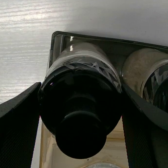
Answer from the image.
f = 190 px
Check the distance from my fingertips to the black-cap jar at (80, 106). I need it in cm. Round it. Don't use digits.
five centimetres

